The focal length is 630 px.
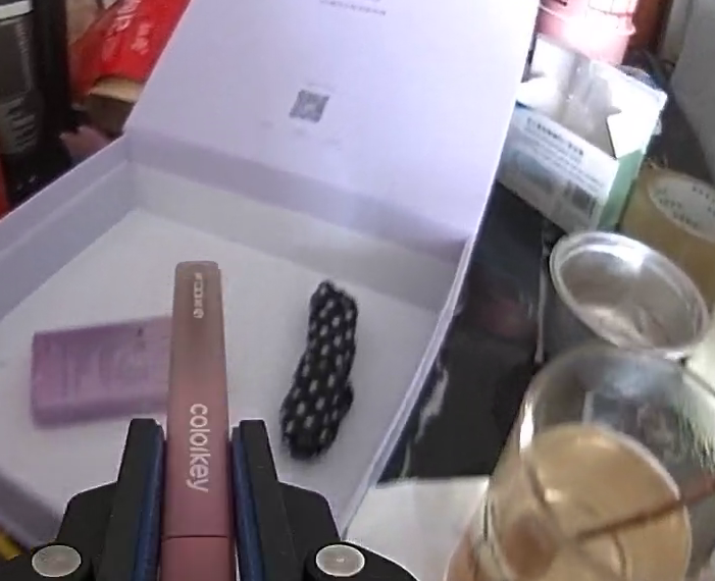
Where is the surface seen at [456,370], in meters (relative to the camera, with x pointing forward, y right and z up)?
(0.331, 0.054, -0.042)

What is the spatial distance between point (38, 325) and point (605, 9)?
438 mm

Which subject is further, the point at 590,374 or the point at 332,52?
the point at 332,52

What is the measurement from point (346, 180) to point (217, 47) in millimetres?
126

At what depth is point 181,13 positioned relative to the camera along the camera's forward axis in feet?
1.27

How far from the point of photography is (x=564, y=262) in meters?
0.34

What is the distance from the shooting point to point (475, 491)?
0.27 m

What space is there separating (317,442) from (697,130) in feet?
2.12

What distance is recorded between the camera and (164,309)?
328 millimetres

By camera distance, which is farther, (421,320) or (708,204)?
(708,204)

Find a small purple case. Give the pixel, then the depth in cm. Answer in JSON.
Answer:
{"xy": [103, 376], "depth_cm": 26.9}

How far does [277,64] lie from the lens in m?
0.36

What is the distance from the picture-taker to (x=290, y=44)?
1.184 feet

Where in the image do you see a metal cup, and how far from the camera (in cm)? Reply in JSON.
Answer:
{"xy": [629, 307], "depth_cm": 36.0}

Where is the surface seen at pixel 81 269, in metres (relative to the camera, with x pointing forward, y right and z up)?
(0.343, -0.161, 0.012)

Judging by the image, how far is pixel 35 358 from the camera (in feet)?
0.89

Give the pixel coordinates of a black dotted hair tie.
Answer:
(316, 381)

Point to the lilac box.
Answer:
[425, 351]

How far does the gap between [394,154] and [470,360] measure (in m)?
0.12

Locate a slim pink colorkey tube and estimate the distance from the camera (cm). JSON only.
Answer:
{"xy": [197, 451], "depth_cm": 11.1}

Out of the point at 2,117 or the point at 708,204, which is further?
the point at 708,204

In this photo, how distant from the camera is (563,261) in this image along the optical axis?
33.1 centimetres
